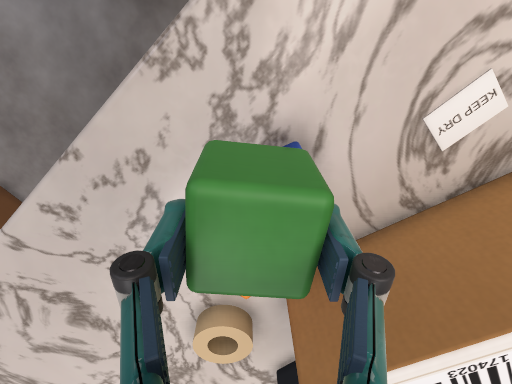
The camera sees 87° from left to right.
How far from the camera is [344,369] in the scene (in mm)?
74

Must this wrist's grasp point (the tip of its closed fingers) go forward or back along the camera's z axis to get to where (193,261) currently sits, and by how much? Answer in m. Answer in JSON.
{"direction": "back", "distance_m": 0.020}

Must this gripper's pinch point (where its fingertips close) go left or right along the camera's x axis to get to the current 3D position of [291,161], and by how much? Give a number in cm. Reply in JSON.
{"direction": "right", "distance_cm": 1.9}

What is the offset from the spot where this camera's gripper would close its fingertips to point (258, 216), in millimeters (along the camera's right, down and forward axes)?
(3, -10, -30)

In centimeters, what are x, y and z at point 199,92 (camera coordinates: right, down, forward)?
(-7.0, -12.2, 33.0)

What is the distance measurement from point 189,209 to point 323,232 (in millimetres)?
55

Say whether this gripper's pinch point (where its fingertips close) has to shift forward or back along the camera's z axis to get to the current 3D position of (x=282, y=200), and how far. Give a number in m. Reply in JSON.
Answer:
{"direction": "back", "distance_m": 0.033}

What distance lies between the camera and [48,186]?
0.38 metres

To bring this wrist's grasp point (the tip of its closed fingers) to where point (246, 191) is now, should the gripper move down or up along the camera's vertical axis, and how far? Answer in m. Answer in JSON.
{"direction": "up", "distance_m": 0.020}

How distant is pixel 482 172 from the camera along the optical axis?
1.279 ft

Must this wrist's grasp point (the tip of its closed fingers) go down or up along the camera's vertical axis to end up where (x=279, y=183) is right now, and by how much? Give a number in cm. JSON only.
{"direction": "up", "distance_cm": 2.3}

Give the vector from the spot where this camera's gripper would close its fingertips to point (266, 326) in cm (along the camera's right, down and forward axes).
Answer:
(2.3, 25.0, 40.3)

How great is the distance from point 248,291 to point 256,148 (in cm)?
7.1

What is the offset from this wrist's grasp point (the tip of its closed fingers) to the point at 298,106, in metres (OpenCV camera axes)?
(0.056, -0.129, 0.206)

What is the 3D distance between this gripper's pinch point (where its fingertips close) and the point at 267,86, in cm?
24.5

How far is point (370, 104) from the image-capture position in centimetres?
34.2

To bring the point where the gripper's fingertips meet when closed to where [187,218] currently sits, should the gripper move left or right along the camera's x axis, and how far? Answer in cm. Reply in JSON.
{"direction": "left", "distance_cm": 2.6}

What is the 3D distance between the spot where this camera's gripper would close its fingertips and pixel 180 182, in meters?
0.28

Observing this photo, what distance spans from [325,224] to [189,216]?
0.05m

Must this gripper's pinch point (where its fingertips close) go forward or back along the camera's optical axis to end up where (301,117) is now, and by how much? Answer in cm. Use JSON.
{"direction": "forward", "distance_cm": 21.2}
